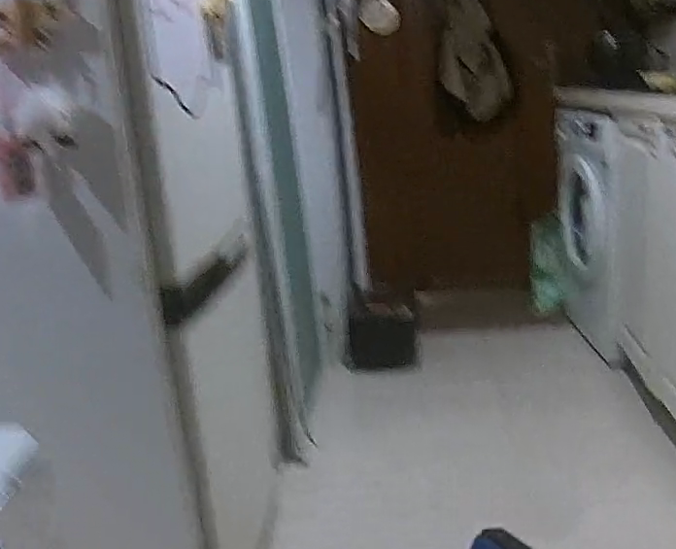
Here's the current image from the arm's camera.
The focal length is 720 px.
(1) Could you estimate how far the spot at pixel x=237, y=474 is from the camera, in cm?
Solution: 138.5 cm
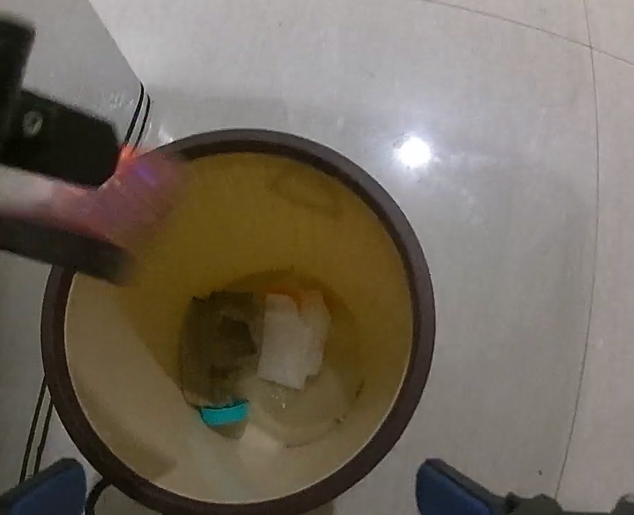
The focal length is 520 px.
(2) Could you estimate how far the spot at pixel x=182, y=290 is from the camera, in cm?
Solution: 49.0 cm
